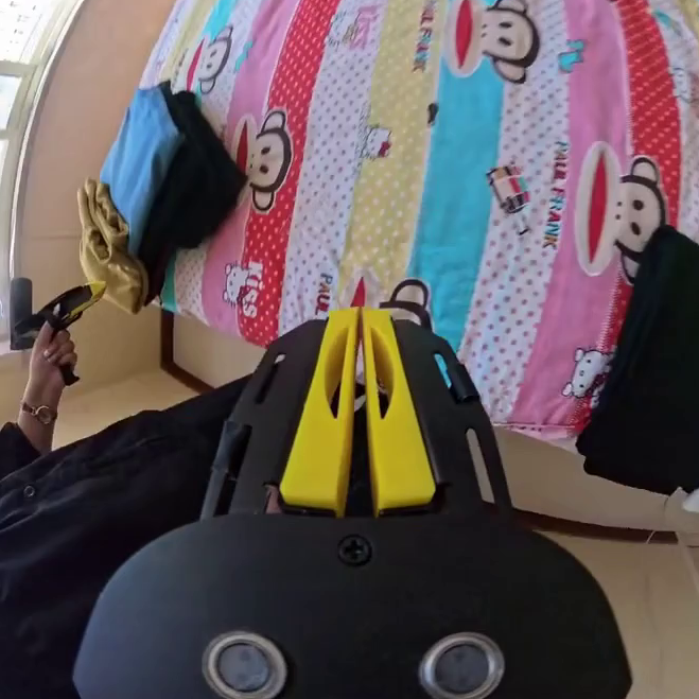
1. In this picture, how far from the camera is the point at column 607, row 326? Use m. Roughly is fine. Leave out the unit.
0.33
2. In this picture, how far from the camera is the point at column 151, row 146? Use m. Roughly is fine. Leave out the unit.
0.39
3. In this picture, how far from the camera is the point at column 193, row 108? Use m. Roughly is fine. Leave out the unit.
0.48
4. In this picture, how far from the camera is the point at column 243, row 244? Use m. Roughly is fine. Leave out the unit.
0.53
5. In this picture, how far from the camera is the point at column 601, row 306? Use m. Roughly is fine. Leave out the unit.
0.33
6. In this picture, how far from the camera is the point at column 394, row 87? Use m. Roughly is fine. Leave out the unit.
0.35
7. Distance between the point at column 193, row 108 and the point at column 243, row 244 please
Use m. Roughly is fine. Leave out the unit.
0.37
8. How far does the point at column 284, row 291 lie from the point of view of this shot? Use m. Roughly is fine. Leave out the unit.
0.51
